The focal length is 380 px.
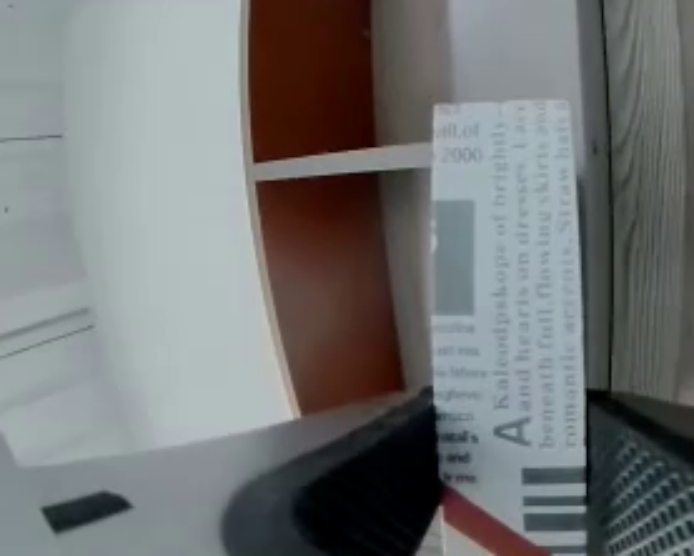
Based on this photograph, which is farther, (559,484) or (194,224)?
(194,224)

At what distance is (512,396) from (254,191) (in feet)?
0.751

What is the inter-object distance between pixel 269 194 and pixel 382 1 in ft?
0.692

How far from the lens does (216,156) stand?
58.4 centimetres

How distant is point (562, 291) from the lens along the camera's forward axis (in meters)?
0.084

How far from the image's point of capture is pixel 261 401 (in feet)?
2.298

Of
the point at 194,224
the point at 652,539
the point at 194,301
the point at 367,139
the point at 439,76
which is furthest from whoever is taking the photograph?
the point at 194,301

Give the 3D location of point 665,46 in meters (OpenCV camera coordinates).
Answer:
(0.193, -0.151, 0.154)

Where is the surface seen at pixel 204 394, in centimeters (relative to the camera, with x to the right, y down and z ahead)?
(-32.4, 25.6, 89.7)

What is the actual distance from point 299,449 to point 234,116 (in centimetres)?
54.1

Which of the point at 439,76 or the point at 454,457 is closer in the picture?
the point at 454,457

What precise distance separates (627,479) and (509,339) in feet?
0.142

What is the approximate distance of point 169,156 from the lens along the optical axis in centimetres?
71.0

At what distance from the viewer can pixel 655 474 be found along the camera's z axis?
0.052 m

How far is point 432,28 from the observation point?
280 mm

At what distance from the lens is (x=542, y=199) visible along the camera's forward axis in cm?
8.7

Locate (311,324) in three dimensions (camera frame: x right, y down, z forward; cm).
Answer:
(-2.8, 3.7, 32.1)

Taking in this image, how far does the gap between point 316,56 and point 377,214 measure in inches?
5.89

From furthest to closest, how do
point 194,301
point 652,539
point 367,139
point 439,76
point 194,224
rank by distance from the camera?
point 194,301, point 194,224, point 367,139, point 439,76, point 652,539

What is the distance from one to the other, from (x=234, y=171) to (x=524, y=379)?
54.0 centimetres

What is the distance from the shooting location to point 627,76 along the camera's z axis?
0.177 m

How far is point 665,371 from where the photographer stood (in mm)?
217

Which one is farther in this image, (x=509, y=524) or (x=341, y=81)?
(x=341, y=81)
